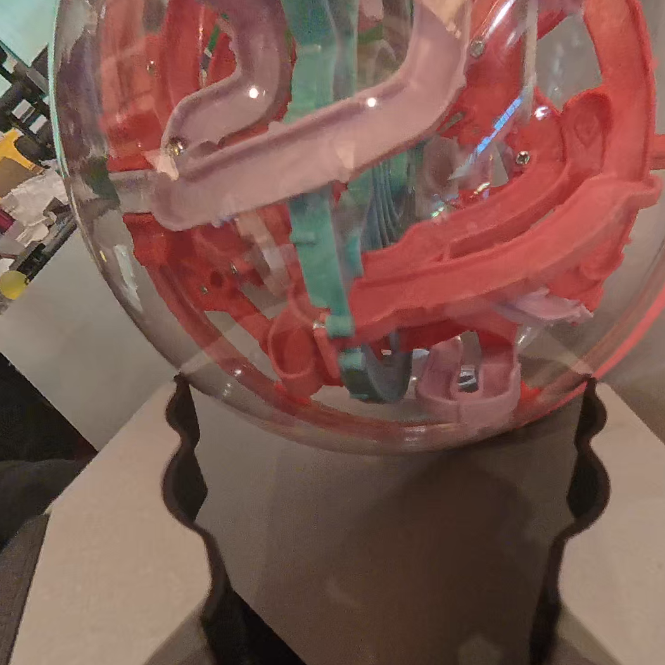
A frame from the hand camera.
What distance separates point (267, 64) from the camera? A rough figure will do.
It's about 9 cm away.
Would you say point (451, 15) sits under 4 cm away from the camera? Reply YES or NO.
NO
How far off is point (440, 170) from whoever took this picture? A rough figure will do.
About 10 cm.
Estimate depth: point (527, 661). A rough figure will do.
Approximately 12 cm.
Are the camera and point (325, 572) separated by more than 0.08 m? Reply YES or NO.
YES
